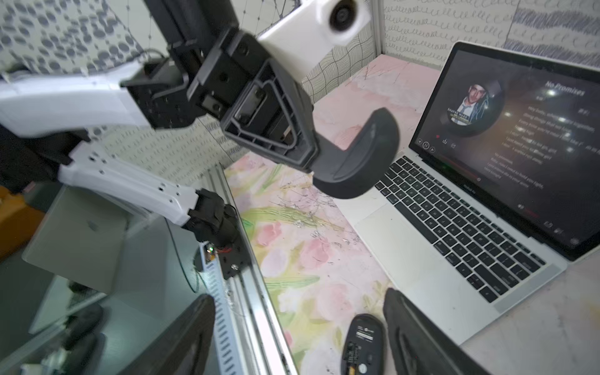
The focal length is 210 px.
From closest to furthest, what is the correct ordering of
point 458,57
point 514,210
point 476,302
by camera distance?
point 476,302, point 514,210, point 458,57

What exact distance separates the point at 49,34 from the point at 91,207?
0.420 meters

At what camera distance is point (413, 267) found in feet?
1.180

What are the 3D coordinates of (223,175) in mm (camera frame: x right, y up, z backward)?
(-250, 26, -718)

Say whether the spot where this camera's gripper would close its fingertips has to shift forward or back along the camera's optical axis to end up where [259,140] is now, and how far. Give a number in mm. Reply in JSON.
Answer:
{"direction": "forward", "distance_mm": 58}

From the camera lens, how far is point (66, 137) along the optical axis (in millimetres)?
322

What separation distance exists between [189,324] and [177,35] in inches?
9.14

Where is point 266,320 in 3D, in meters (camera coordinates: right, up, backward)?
(-0.060, -0.249, -0.407)

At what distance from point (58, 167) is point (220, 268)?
0.334m

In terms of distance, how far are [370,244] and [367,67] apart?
621 mm

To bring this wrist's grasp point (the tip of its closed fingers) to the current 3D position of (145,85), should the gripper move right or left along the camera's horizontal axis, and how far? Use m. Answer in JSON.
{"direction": "left", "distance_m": 0.160}

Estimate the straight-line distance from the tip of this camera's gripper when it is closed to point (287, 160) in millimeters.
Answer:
75

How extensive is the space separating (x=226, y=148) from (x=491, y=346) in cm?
76.6

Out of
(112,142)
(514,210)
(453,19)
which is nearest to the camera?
(514,210)

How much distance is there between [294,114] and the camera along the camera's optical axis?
139 millimetres

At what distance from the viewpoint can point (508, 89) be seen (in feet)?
1.044

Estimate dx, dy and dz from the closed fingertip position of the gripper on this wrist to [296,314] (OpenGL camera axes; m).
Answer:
(-0.003, -0.179, -0.299)

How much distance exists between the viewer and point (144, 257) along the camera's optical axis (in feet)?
2.038

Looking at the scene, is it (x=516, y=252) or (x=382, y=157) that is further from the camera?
(x=516, y=252)

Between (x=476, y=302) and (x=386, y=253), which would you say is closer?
(x=476, y=302)

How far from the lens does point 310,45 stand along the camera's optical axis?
0.170 meters

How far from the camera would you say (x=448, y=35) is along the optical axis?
0.578 m

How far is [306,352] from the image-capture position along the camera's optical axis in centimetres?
35.5

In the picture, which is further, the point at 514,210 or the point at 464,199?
the point at 464,199

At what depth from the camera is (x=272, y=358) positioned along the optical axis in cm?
36.8

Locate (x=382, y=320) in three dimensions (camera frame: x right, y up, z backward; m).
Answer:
(0.140, -0.209, -0.343)

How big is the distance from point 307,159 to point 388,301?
7.9cm
